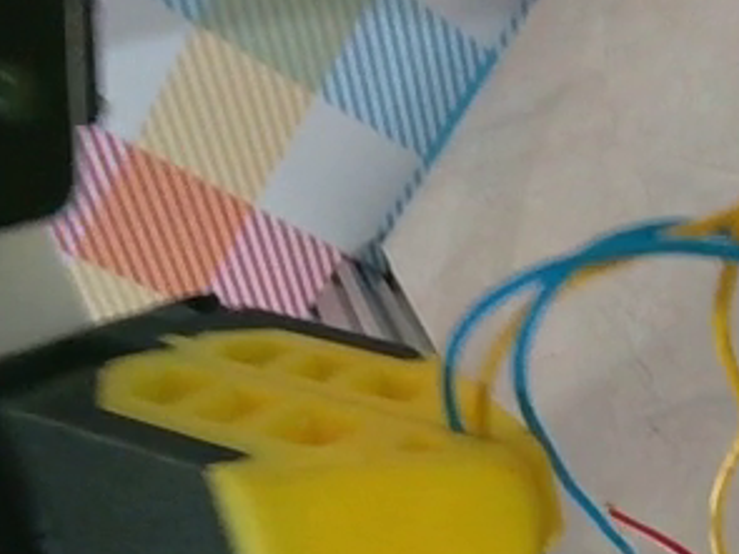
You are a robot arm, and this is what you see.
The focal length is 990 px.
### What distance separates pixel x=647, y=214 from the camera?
About 43.2 cm

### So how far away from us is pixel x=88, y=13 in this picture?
About 16.8 cm

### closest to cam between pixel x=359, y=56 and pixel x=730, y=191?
Pixel x=730, y=191

